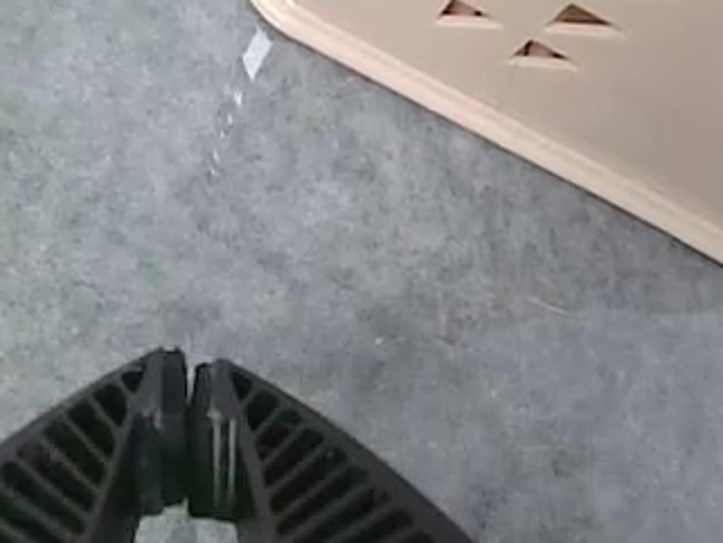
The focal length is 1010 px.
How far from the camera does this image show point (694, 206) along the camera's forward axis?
219 millimetres

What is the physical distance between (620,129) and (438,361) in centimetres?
5.8

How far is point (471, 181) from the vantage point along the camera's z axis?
0.219 metres

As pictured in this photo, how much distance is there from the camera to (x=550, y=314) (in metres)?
0.218

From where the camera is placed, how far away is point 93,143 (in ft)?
0.653

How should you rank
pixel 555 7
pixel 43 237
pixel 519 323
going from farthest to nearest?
pixel 519 323
pixel 43 237
pixel 555 7

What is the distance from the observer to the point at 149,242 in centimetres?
19.8

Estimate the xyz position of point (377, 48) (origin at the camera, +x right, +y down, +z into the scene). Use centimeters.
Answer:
(0.3, -4.6, 21.1)

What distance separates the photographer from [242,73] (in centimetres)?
21.0

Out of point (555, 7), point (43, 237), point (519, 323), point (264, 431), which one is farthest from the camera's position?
point (519, 323)

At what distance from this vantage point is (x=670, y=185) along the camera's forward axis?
0.215 m

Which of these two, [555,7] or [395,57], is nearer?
[555,7]

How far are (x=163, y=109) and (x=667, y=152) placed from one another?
0.327 ft

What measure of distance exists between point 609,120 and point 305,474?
0.115m

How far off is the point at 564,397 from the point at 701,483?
0.033 meters

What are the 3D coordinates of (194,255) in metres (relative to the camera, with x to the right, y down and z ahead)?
(-0.033, -0.003, 0.200)

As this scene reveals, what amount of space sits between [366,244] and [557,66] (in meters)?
0.052

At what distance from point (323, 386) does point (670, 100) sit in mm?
83

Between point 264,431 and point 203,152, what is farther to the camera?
point 203,152

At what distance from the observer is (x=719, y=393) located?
8.83 inches

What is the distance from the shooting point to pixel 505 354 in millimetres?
213

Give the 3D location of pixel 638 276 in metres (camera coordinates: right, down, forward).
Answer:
(0.059, 0.001, 0.225)

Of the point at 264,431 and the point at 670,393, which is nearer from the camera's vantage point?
the point at 264,431
